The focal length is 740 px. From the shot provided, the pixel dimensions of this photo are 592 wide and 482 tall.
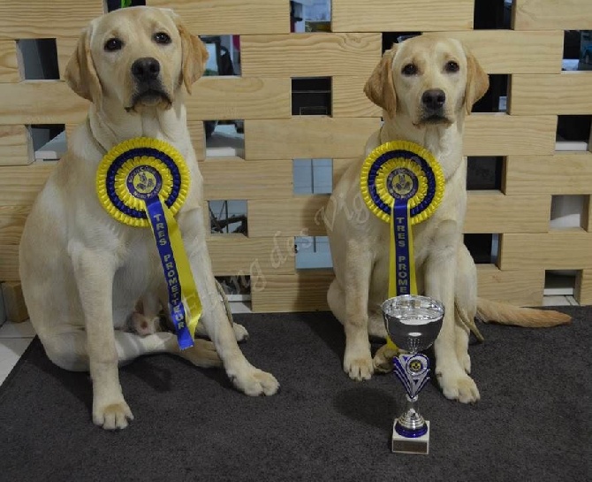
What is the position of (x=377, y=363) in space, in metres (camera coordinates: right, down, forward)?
(0.29, 0.44, 2.66)

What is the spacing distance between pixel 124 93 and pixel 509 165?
5.34 feet

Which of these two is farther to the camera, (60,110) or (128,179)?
(60,110)

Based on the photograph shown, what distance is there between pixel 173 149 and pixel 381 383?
3.55 ft

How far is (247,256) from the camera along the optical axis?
3193 millimetres

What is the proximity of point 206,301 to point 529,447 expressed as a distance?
46.0 inches

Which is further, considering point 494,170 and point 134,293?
point 494,170

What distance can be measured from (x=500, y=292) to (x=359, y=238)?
947 millimetres

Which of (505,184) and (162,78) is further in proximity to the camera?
(505,184)

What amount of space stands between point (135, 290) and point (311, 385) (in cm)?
71

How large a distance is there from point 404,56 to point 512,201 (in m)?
0.98

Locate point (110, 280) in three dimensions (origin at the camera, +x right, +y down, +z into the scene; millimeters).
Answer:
(-606, 130, 2416)

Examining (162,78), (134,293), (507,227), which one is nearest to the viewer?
(162,78)

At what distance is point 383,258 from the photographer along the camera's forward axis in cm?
267

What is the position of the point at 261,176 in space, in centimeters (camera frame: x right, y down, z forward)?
(-14, -27, 308)

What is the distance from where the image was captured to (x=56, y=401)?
102 inches

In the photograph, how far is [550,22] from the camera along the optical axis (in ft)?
9.46

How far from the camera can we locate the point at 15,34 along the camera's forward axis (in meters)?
2.90

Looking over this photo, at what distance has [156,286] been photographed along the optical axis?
2.69 m

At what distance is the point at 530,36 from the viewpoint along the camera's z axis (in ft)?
9.50

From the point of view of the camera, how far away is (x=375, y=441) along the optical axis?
228cm

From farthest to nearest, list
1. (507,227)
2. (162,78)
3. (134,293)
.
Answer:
(507,227) > (134,293) > (162,78)

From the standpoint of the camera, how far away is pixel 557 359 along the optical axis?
2.76 m
